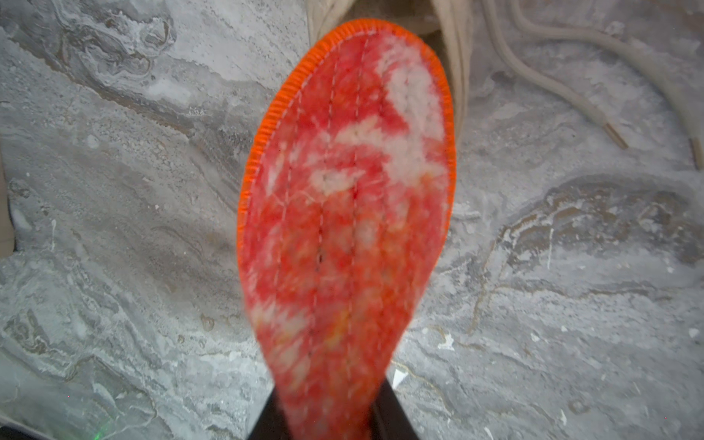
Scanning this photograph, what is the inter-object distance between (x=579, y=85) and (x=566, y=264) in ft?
0.348

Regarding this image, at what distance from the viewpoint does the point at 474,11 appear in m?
0.159

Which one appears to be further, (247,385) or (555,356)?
(247,385)

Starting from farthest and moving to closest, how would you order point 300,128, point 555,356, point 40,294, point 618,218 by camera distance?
point 40,294
point 555,356
point 618,218
point 300,128

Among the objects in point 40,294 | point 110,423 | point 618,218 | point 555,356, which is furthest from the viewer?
point 110,423

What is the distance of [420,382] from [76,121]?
0.341m

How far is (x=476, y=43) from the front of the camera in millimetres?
162

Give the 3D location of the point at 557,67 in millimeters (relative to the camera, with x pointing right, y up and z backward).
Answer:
(122, 85, -163)

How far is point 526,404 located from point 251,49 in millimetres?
320

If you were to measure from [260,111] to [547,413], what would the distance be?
0.998 ft

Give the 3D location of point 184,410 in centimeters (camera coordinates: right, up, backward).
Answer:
(-16.3, -17.2, -23.5)

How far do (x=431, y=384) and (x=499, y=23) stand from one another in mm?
240

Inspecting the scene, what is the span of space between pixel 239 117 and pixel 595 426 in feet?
1.127

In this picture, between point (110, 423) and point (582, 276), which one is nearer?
point (582, 276)

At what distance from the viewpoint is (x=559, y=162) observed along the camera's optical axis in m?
0.173

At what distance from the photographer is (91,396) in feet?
0.795

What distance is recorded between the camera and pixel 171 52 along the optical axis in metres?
0.173

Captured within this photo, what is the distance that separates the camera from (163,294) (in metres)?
0.212

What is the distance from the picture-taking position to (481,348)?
202 millimetres

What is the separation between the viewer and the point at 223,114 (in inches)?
7.08

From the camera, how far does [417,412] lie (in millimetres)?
218

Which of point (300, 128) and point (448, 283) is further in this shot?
point (448, 283)

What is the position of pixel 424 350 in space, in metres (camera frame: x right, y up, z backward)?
(0.056, -0.096, -0.206)
